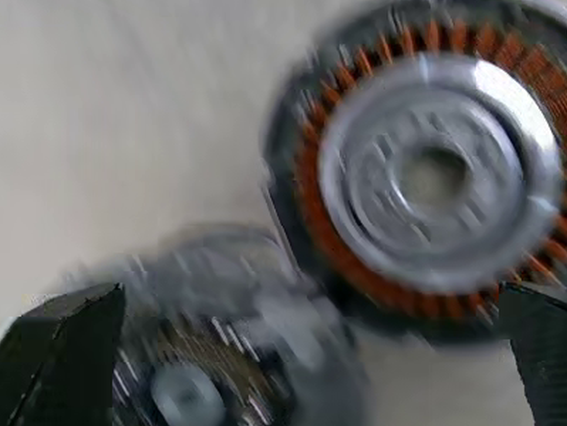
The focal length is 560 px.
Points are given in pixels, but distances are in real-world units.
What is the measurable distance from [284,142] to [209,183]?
0.107 ft

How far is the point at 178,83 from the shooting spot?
17.3 cm

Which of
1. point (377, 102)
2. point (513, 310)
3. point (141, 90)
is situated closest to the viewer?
point (513, 310)

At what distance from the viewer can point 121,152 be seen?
18.5 centimetres

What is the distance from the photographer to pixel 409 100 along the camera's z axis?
13.0 centimetres

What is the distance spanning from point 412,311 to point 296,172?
0.150ft

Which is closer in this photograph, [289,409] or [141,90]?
[289,409]

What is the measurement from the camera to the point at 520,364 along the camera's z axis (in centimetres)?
9.6

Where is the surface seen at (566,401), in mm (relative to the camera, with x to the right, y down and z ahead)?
(41, 27, 82)

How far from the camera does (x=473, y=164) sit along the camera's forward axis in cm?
12.6

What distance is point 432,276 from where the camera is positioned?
135mm

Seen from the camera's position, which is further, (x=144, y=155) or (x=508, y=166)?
(x=144, y=155)

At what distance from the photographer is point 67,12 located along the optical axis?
18.2 cm

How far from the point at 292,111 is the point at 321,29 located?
23 millimetres

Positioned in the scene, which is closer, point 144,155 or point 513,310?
point 513,310

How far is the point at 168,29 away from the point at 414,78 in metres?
0.080

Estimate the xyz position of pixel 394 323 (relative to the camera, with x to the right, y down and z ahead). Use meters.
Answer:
(0.028, 0.028, 0.142)

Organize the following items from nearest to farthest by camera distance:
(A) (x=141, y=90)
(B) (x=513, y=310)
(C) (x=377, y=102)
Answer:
(B) (x=513, y=310), (C) (x=377, y=102), (A) (x=141, y=90)

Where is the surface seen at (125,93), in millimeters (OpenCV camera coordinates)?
(-51, -39, 181)

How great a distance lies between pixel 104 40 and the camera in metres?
0.180

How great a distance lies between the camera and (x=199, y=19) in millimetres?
167

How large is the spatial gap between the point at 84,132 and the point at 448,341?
0.134m
